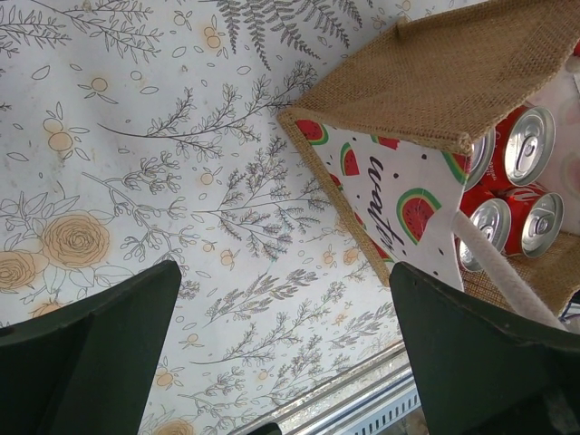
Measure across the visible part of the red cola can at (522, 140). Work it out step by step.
Real span ≈ 5.4 cm
Edges: (511, 187), (532, 105)
Apparent span = √((532 − 511)² + (187 − 105)²) = 85 px
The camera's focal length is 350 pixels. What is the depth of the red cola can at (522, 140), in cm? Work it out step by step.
Distance = focal length × real span / apparent span = 350 × 5.4 / 85 = 22.2 cm
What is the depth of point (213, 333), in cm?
30.2
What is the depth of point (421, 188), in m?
0.190
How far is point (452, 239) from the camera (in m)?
0.176
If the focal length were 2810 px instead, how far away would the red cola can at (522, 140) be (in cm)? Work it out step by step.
Distance = focal length × real span / apparent span = 2810 × 5.4 / 85 = 178.5 cm
